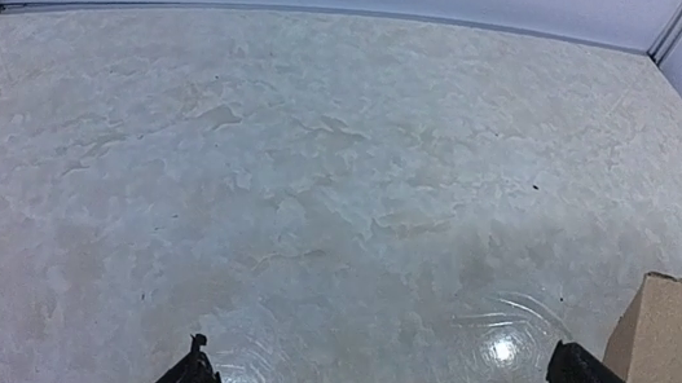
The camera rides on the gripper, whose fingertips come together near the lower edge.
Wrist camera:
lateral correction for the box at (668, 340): right
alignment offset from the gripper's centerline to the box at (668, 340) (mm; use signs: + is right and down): (129, 63)
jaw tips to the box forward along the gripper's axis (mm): 46
